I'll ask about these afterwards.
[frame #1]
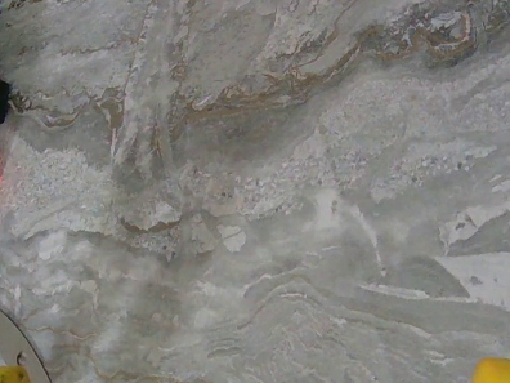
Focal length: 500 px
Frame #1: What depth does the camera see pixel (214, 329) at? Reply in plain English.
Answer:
Looking through the camera, pixel (214, 329) is about 0.222 metres away.
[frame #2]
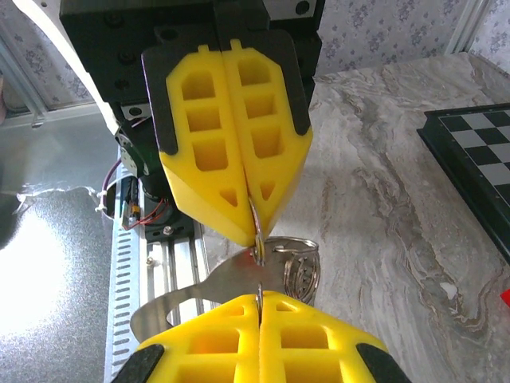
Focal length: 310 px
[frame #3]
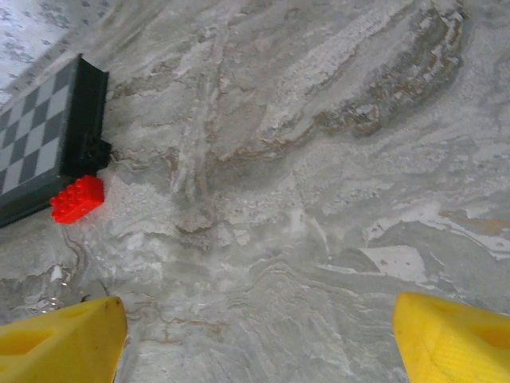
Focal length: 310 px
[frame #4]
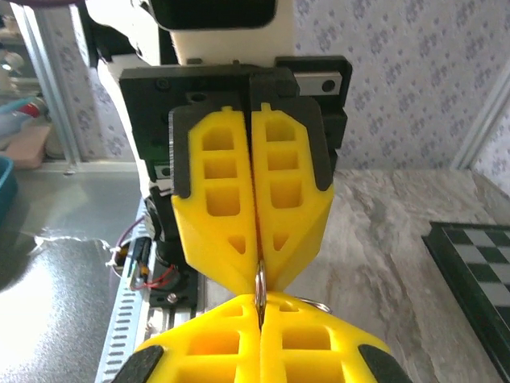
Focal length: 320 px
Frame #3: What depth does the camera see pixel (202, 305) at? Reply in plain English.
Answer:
The range from the camera to pixel (202, 305) is 0.240 metres.
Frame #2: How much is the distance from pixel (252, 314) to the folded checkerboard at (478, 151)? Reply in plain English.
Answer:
The direct distance between pixel (252, 314) and the folded checkerboard at (478, 151) works out to 0.542 metres.
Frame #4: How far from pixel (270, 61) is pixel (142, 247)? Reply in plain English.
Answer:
The straight-line distance between pixel (142, 247) and pixel (270, 61) is 0.478 metres.
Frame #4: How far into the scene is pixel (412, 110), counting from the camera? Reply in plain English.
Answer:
The picture puts pixel (412, 110) at a depth of 0.777 metres.
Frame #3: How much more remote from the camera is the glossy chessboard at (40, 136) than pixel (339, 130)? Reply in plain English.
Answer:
The range offset of the glossy chessboard at (40, 136) beyond pixel (339, 130) is 0.171 metres.
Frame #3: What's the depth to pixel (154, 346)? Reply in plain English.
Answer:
Pixel (154, 346) sits 0.253 metres from the camera.
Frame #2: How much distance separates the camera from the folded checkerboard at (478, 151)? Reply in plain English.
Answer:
The distance between the camera and the folded checkerboard at (478, 151) comes out to 0.482 metres.
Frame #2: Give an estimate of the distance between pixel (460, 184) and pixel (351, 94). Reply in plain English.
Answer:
In the real scene, pixel (460, 184) and pixel (351, 94) are separated by 0.291 metres, point to point.
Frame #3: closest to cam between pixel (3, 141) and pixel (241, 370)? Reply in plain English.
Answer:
In the depth comparison of pixel (3, 141) and pixel (241, 370), the closer one is pixel (241, 370).
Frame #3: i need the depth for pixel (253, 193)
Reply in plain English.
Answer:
From where the picture was taken, pixel (253, 193) is about 0.246 metres away.
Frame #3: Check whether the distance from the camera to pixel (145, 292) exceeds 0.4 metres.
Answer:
no
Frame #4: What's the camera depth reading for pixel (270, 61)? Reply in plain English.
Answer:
From the lens, pixel (270, 61) is about 0.144 metres away.
